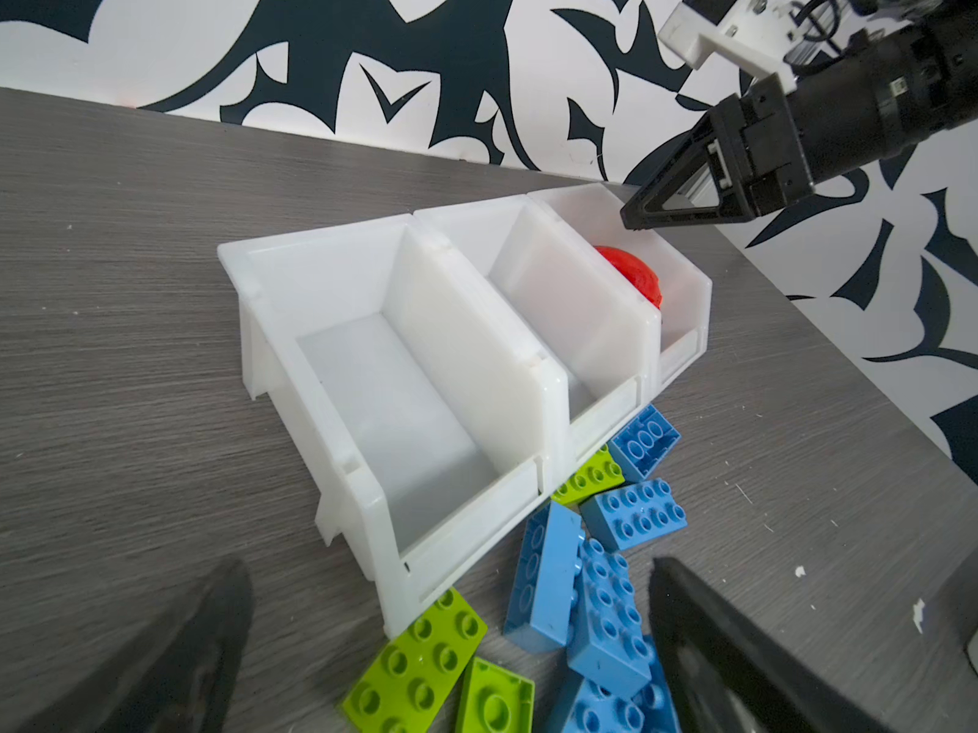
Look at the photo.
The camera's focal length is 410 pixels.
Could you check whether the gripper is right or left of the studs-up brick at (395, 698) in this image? Right
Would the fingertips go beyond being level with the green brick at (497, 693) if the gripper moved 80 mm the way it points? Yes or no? Yes
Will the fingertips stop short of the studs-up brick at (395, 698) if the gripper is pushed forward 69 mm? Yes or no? No
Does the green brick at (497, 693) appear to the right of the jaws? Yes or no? Yes
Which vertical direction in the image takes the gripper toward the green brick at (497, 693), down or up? Down
